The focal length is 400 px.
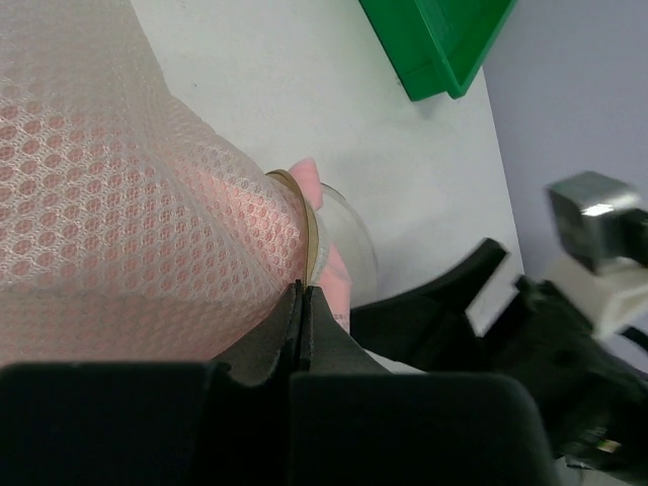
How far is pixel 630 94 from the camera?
0.57 m

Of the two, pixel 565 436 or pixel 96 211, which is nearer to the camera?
pixel 96 211

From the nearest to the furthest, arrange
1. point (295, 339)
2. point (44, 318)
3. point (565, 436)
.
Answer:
point (295, 339), point (44, 318), point (565, 436)

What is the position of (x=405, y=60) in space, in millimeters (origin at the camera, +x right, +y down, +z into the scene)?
(92, -206, 438)

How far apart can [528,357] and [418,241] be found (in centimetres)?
26.8

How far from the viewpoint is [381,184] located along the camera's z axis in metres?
0.41

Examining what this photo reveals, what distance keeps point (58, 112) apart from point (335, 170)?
25.8 centimetres

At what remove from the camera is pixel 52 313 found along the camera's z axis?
12.0 centimetres

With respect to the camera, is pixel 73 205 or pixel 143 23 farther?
pixel 143 23

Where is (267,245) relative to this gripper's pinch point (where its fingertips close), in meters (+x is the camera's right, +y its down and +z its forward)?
(-0.015, -0.018, 0.004)

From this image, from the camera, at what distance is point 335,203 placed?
35.8 centimetres

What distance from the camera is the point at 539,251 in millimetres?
699

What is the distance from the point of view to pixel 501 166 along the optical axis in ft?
2.17

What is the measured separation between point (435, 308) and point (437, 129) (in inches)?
13.26

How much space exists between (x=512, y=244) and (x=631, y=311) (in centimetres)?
51.2

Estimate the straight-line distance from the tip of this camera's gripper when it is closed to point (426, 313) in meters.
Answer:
0.13

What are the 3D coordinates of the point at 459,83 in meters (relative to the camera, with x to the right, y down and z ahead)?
(0.154, -0.183, 0.443)

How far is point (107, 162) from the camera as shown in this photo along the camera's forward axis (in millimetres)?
128

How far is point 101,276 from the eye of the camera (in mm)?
124

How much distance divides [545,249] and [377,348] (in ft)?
1.84

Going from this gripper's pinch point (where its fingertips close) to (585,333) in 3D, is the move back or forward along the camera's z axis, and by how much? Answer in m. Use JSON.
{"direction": "forward", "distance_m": 0.024}

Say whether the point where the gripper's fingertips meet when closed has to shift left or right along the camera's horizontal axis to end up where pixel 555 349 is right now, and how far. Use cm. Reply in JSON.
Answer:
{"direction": "right", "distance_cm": 10.7}

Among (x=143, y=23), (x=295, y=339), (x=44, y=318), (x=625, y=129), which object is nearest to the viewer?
(x=295, y=339)

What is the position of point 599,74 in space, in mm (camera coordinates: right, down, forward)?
(419, -259, 592)

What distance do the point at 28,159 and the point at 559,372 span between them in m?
0.20

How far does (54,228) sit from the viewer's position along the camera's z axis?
0.389ft
